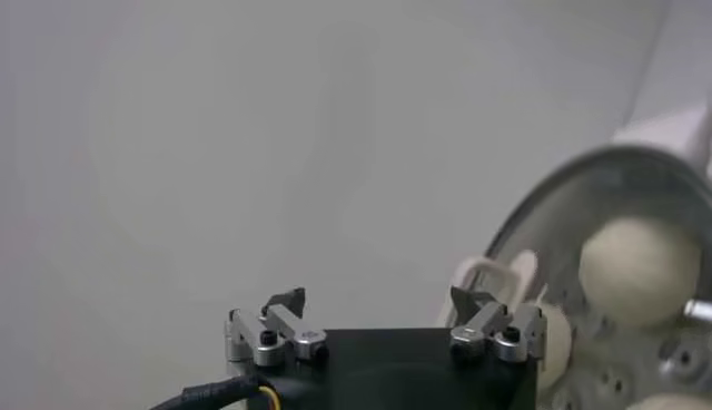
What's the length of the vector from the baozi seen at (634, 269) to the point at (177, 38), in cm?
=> 63.8 cm
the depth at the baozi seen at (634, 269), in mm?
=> 239 mm
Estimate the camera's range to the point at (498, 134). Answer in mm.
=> 592 mm
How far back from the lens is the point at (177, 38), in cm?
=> 55.9 cm
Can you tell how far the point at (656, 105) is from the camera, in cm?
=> 54.8 cm
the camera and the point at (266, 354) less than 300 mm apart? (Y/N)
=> Y
